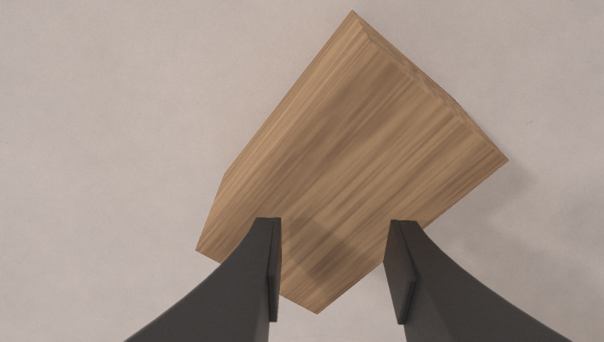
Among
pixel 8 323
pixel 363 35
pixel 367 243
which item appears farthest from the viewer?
pixel 8 323

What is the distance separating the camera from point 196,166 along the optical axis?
17.0 centimetres

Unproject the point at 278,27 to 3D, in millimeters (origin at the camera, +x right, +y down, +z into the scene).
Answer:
(-9, -53, 138)

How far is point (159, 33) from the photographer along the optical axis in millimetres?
140

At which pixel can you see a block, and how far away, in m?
(349, 165), 0.109 m

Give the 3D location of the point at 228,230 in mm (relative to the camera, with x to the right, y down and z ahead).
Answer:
(-24, 20, 123)

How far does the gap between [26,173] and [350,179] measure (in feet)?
0.514

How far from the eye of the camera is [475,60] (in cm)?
14.2

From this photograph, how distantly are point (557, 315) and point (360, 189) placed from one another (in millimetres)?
186

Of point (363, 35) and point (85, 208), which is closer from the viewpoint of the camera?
point (363, 35)

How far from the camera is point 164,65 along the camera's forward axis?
0.479 feet

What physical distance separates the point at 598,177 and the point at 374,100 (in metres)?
0.136

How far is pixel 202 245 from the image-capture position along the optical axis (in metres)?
0.127

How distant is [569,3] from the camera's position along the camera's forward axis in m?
0.131

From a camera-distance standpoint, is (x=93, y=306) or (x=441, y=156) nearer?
(x=441, y=156)

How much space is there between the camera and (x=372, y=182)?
0.112 meters

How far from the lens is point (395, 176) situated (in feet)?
0.362

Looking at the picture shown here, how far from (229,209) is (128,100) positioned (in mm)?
73
